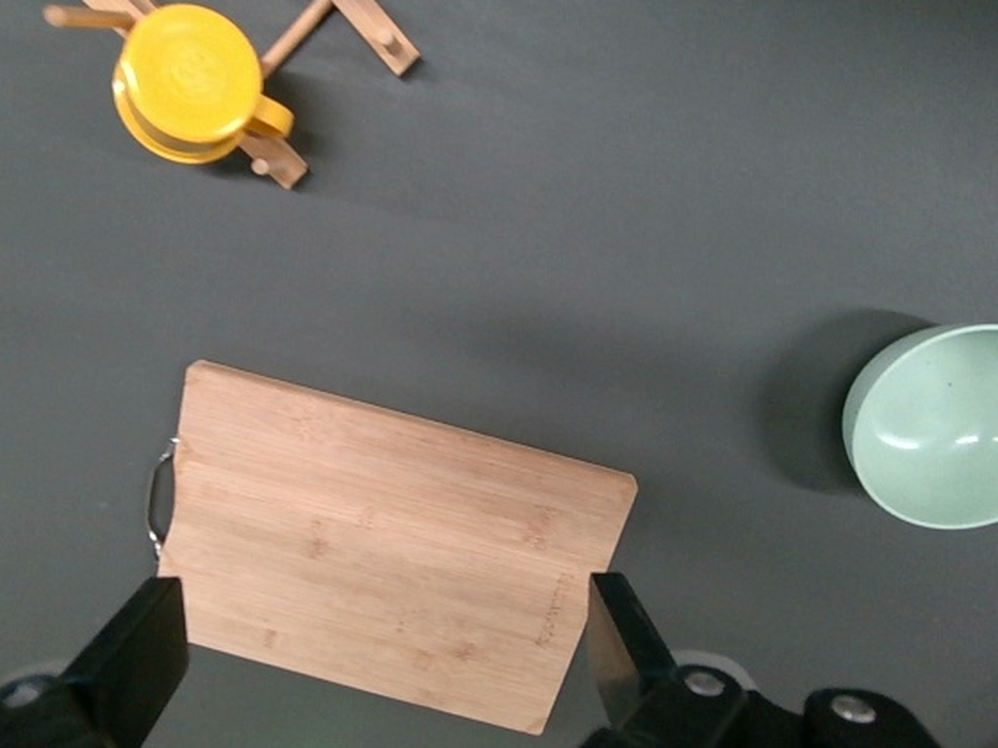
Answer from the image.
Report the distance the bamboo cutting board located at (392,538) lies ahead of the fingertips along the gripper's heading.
34.5 centimeters.
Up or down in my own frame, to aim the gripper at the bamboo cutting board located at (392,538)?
Down.
